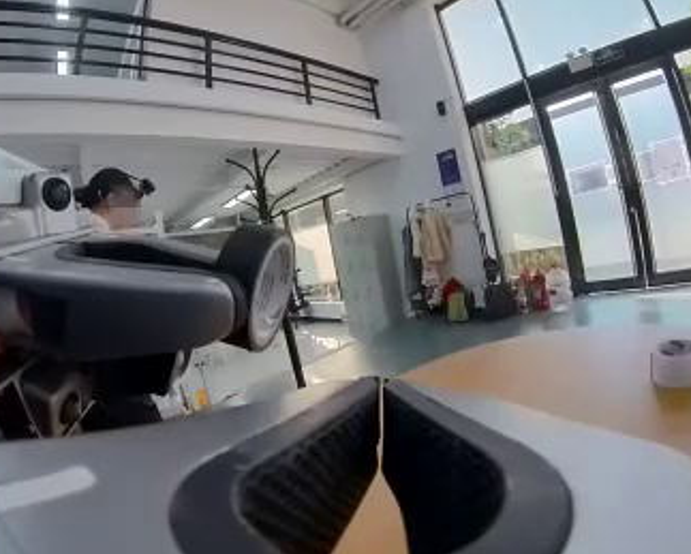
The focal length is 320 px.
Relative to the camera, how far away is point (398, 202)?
15.235 feet

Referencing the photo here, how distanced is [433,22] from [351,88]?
1.550 meters

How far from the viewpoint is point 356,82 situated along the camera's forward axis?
4.321 m

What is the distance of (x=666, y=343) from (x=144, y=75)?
4264 millimetres

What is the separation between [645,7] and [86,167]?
257.46 inches

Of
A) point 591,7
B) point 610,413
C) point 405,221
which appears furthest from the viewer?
point 405,221

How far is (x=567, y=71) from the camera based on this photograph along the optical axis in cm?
271.8

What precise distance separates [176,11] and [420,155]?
3633 millimetres

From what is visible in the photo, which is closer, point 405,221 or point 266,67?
point 266,67

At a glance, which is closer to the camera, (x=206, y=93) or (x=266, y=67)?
(x=206, y=93)

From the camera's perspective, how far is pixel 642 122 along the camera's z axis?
234.5 cm

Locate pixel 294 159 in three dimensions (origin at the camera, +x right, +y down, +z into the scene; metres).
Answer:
(-0.749, -1.637, 4.349)

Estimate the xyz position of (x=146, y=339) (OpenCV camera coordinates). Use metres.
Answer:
(-0.072, 0.024, 0.111)

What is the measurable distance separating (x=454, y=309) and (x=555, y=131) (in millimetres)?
2479

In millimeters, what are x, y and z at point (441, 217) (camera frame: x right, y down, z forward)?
(1233, -757, 3970)

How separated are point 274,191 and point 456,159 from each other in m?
3.603

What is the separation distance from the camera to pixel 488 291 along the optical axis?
11.193 ft

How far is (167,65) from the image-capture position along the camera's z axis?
9.310 ft

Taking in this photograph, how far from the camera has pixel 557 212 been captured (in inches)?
128.59

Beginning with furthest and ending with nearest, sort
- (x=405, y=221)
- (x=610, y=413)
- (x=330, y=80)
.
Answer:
(x=405, y=221), (x=330, y=80), (x=610, y=413)

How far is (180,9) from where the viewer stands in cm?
284.8

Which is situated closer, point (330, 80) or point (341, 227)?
point (330, 80)

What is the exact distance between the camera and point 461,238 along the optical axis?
3841 mm
